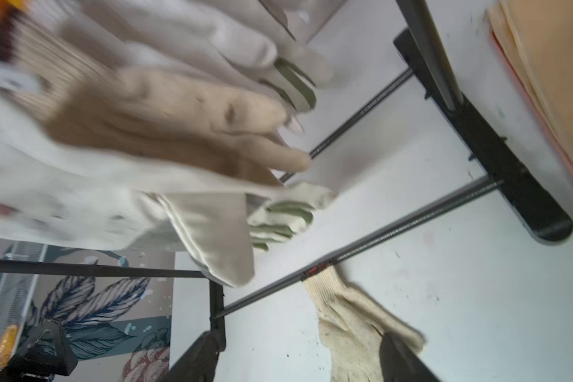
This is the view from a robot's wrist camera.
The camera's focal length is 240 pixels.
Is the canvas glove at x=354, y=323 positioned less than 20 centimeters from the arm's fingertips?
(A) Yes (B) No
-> (B)
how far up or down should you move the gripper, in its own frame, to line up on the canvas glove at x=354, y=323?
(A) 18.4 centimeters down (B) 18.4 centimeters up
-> (A)
